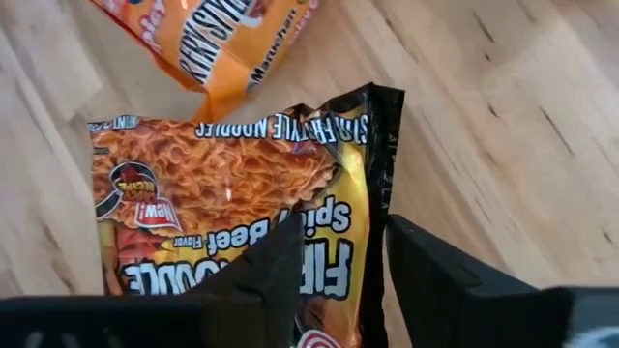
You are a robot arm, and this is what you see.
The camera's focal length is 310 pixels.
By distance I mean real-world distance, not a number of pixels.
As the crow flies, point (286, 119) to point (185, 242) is 59 millimeters.
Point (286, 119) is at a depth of 103 millimeters.
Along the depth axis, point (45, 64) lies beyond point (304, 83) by 43 millimeters.
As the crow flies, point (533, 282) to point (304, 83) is 117 millimeters.
